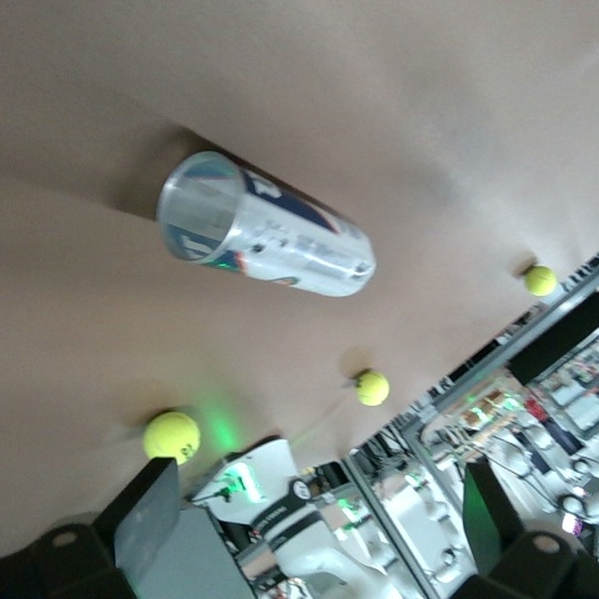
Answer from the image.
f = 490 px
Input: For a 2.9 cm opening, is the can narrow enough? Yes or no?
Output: no
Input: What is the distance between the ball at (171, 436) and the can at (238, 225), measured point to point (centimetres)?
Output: 36.8 cm
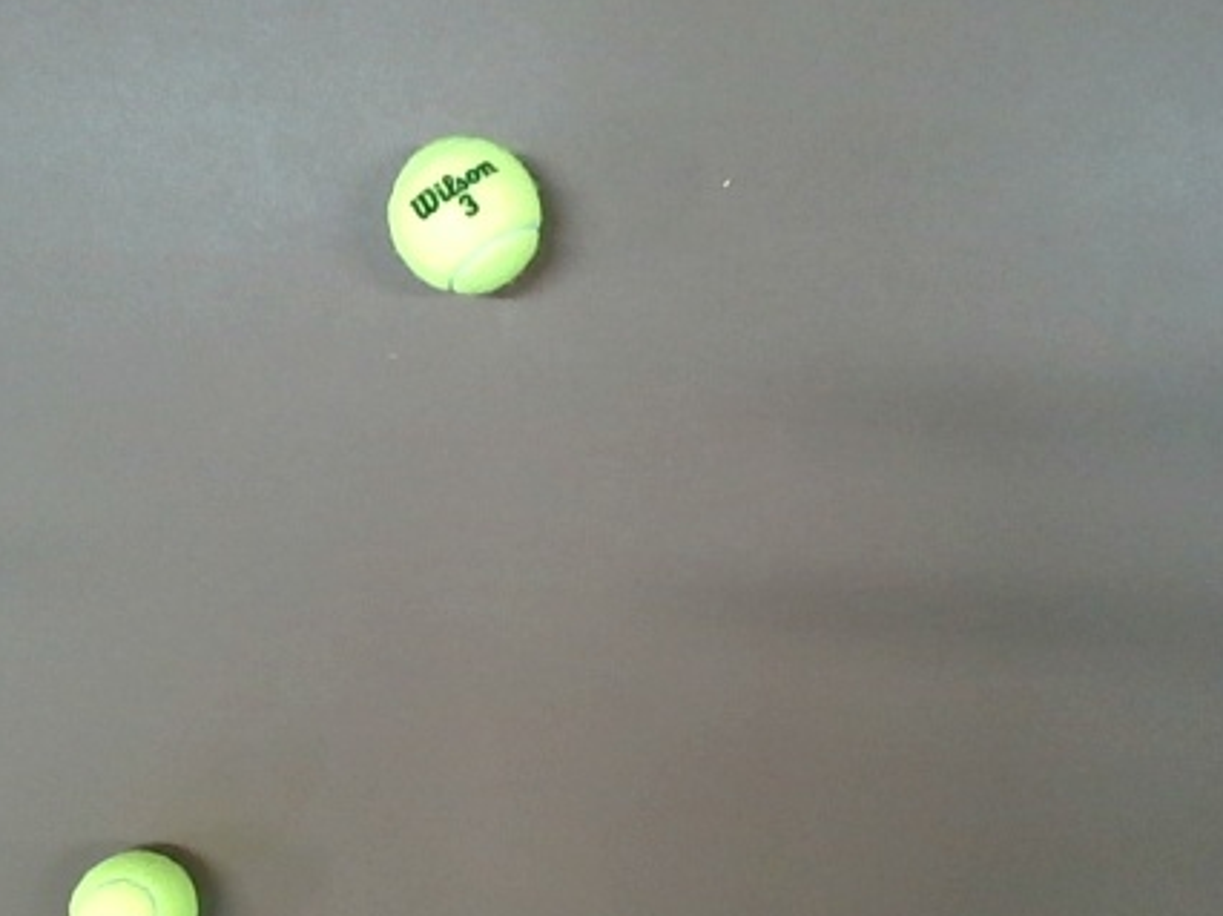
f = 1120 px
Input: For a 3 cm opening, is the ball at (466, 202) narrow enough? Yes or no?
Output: no
